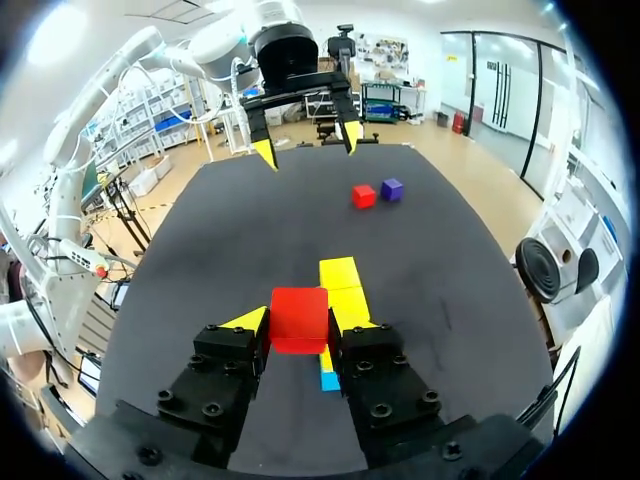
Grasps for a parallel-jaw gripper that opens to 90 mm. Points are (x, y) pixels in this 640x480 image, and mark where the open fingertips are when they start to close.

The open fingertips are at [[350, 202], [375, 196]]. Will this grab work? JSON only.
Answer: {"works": true}

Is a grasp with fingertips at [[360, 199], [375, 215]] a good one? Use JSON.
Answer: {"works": false, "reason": "finger_hits_object"}

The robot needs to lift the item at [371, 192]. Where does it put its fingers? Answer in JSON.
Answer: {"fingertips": [[348, 193], [380, 205]]}

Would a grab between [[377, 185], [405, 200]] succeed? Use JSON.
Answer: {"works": true}

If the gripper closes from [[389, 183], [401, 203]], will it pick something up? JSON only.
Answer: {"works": true}

